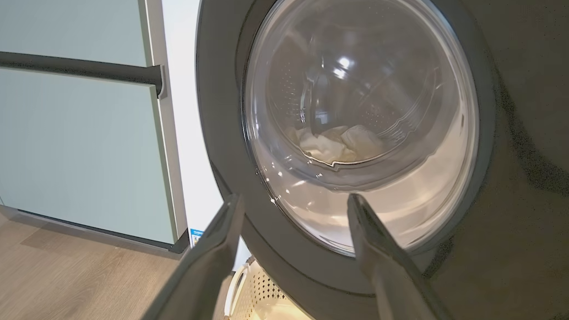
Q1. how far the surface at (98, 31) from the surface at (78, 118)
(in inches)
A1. 7.2 inches

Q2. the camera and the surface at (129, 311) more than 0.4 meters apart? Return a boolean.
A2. true

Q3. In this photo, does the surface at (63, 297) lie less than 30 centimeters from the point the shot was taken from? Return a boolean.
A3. false

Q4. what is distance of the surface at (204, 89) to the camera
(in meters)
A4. 0.405 meters

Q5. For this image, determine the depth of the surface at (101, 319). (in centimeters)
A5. 58.0 centimeters

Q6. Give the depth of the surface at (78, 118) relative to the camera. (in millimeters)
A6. 520 millimeters

